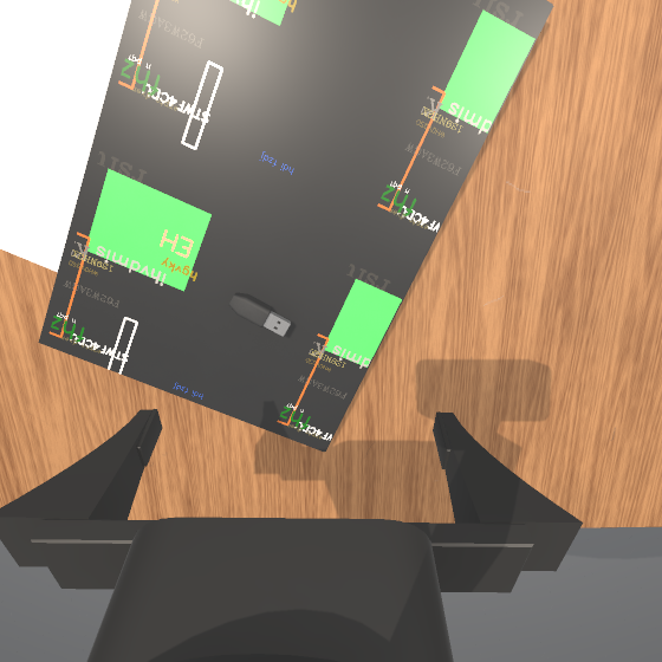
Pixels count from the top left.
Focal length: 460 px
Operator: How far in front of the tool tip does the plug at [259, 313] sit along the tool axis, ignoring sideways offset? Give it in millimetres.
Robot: The plug at [259, 313] is 87 millimetres ahead.
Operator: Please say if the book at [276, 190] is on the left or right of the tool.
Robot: Left, judging by the image.
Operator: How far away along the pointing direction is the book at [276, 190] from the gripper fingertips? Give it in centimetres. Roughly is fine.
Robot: Something like 11 centimetres.
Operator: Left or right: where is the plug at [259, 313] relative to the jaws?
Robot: Hmm, left.
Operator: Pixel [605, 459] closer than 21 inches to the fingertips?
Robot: yes
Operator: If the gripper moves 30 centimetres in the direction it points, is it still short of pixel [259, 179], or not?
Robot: no
